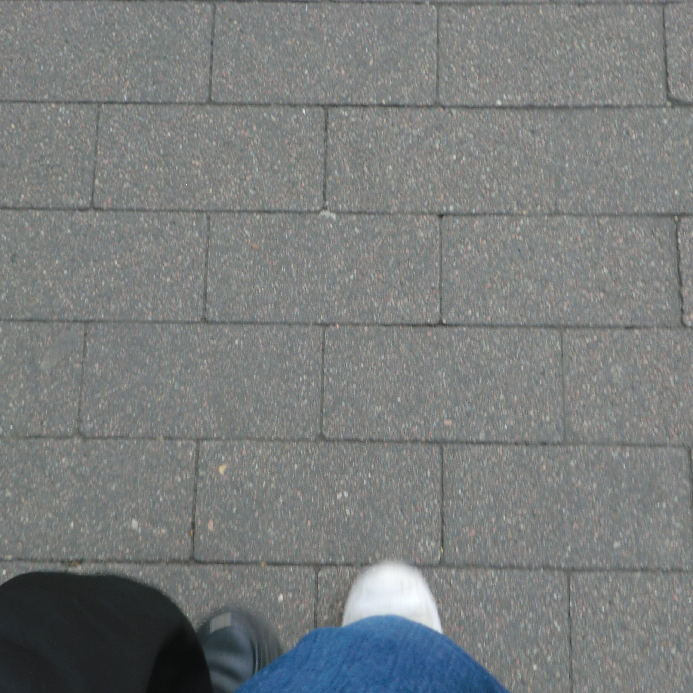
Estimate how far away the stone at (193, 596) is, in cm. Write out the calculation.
Edge pixels: (74, 569), (314, 577)
True span ~ 20.1 cm
Apparent span = sqrt((314 - 74)**2 + (577 - 569)**2) = 240 px
Focal length ~ 1200 px
Distance = focal length * true span / apparent span = 1200 * 20.1 / 240 = 100.5 cm
